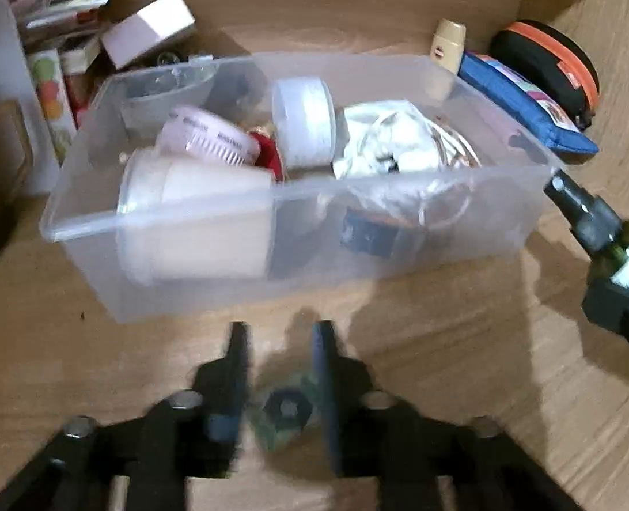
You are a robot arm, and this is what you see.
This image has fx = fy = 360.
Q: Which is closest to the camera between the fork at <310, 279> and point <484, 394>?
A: I can't tell, because I don't see any fork.
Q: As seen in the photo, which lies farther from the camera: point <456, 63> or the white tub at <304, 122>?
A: point <456, 63>
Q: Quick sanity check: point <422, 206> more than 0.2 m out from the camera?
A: no
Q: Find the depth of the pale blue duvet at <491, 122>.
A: I can't answer that: there isn't a pale blue duvet in the photo.
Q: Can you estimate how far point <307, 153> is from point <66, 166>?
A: approximately 0.144 m
